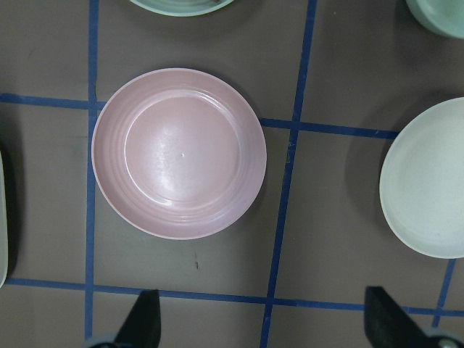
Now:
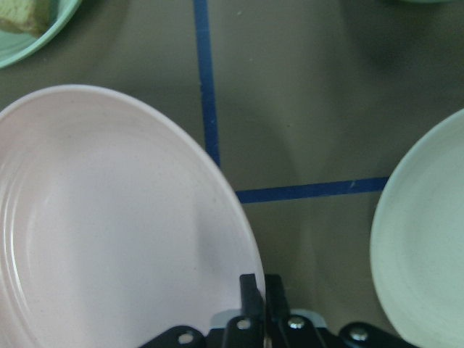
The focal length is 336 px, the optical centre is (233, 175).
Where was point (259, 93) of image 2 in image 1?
[337, 65]
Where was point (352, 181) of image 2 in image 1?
[377, 130]
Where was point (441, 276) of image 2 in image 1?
[411, 194]
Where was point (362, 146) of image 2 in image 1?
[388, 110]
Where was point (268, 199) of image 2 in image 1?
[326, 131]
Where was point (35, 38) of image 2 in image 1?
[214, 0]
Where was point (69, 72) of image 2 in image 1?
[224, 25]
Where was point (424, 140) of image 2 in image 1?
[425, 112]
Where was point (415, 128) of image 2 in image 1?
[419, 106]
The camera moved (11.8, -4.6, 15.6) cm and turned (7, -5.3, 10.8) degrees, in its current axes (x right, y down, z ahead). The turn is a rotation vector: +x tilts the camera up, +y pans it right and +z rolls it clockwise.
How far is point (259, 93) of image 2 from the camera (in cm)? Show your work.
Match in image 1: (337, 65)
Lens distortion: small
Without the rotation = (337, 65) rotated by (-7, 5.3, -10.8) degrees = (349, 86)
Shift in x = 349 - 259 = 90 px
Pixels from centre = 349 - 233 = 116 px
Depth = (focal length · move right - pixels from centre · move ahead) / shift = (336 · 11.8 - 116 · 15.6) / 90 = (3964.8 - 1809.6) / 90 = 2155.2 / 90 = 23.9 cm
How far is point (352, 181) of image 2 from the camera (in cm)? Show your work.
Match in image 1: (377, 130)
Lens distortion: small
Without the rotation = (377, 130) rotated by (-7, 5.3, -10.8) degrees = (405, 140)
Shift in x = 405 - 352 = 53 px
Pixels from centre = 405 - 233 = 172 px
Depth = (focal length · move right - pixels from centre · move ahead) / shift = (336 · 11.8 - 172 · 15.6) / 53 = (3964.8 - 2683.2) / 53 = 1281.6 / 53 = 24.2 cm
